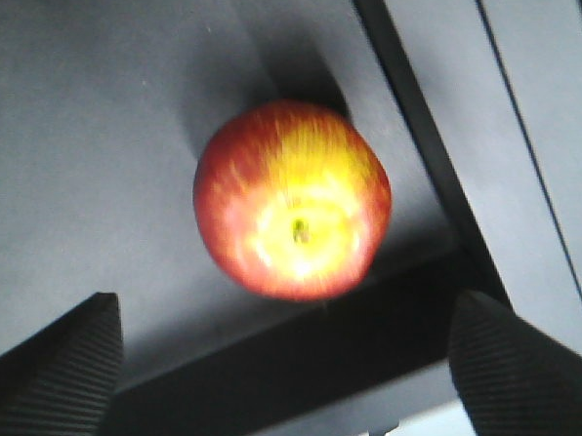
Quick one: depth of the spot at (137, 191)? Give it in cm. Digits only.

24.0

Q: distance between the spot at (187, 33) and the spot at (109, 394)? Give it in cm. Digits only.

15.4

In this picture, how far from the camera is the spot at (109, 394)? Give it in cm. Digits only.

11.3

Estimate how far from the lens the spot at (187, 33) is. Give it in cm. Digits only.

20.9

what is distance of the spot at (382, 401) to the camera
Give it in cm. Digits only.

21.1

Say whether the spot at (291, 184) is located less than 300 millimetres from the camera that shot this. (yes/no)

yes

